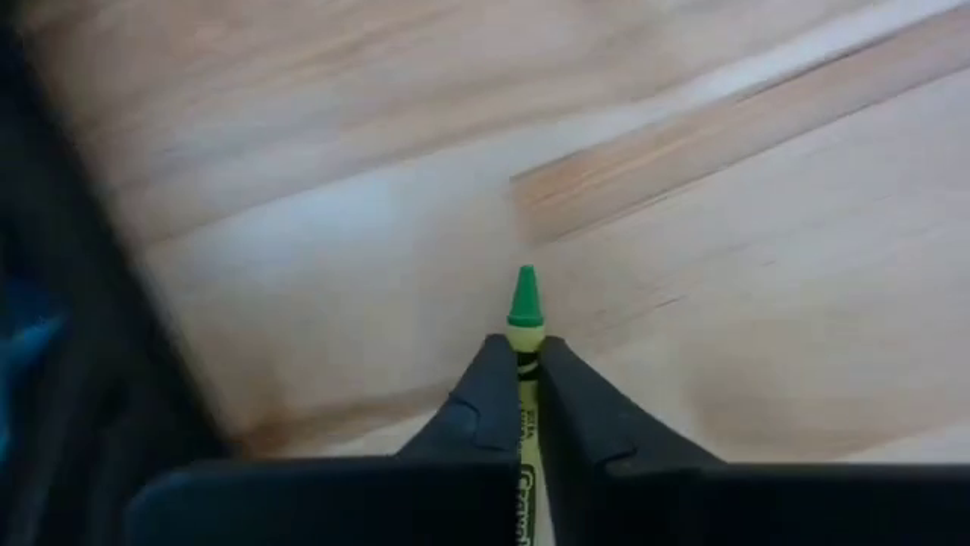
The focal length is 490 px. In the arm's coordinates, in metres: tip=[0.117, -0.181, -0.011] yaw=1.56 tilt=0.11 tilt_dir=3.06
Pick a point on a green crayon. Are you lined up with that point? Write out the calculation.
Green crayon: pixel (526, 310)
Going straight down, the gripper lands at: (534, 362)
Error right in the picture: about -0.002 m
Error up in the picture: about 0.014 m
Picture right, in the arm's axes = (cos(yaw), sin(yaw)) = (cos(1.56), sin(1.56)) = (0.011, 1.000)
Picture up, in the arm's axes = (-sin(yaw), cos(yaw)) = (-1.000, 0.011)
Move = error right * picture right + error up * picture up = -0.002 * (0.011, 1.000) + 0.014 * (-1.000, 0.011) = (-0.014, -0.002) m
New position = tip + move = (0.117, -0.181) + (-0.014, -0.002) = (0.103, -0.183) m
Length of the move = sqrt((-0.014)^2 + (-0.002)^2) = 0.014 m
Lined up (within 0.02 m)? 0.014 < 0.02, so yes
